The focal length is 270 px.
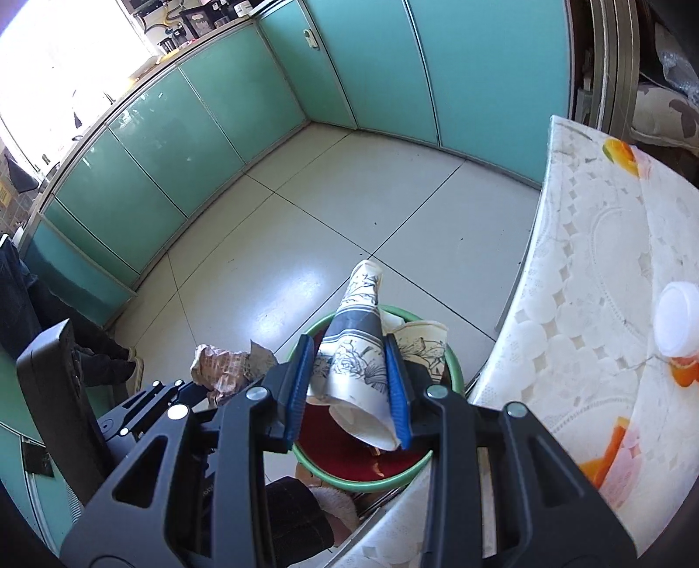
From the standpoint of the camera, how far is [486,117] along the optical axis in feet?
1.877

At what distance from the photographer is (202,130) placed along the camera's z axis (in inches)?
38.66

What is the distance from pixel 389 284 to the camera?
25.66 inches

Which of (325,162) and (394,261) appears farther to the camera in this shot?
(325,162)

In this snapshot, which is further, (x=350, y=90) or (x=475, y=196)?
(x=350, y=90)

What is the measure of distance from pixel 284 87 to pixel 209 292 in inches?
41.76

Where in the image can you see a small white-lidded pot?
[676, 319]

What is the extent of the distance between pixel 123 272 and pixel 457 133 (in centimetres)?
158.9

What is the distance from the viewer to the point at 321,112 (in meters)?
1.144

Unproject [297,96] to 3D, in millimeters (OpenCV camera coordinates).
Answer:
(-264, -923, 1161)

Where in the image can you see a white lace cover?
(590, 262)

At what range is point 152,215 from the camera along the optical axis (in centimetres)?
102.5

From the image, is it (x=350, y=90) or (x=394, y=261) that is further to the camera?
(x=350, y=90)

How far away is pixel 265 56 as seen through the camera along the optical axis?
3.072 ft

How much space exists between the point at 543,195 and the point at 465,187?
0.679 meters

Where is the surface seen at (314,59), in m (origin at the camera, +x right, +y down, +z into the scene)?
(-0.134, -0.863, 0.824)

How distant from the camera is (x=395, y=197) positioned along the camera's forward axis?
800mm

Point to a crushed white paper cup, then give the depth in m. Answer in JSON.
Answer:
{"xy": [358, 350], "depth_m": 0.106}

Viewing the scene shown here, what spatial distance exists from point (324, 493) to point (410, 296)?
460 mm

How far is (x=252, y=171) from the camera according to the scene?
1240 mm
